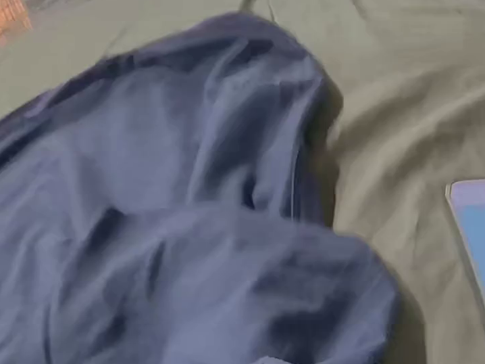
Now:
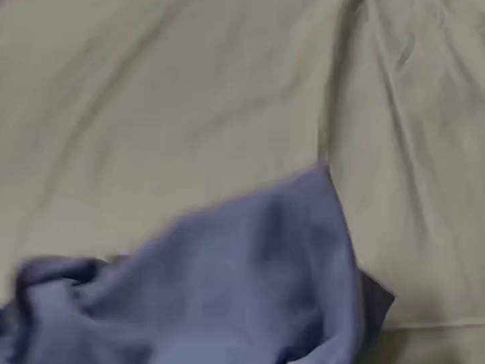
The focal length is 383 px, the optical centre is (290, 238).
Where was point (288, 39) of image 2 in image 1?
[214, 9]
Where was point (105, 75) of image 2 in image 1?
[99, 50]
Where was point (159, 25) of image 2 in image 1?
[129, 23]
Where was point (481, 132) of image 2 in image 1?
[326, 17]
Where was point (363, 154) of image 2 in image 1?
hidden
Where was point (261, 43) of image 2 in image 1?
[197, 14]
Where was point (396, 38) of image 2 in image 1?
out of view
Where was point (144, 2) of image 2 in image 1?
[115, 16]
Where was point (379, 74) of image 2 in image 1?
[268, 10]
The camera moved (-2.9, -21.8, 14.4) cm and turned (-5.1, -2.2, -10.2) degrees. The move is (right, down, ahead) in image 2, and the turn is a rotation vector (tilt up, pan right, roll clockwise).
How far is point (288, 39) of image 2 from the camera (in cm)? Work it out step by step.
Match in image 1: (214, 9)
Lens distortion: too large to triangulate
Depth ≈ 34.9 cm
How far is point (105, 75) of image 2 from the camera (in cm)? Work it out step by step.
Match in image 1: (99, 50)
Lens distortion: too large to triangulate
Depth ≈ 34.5 cm
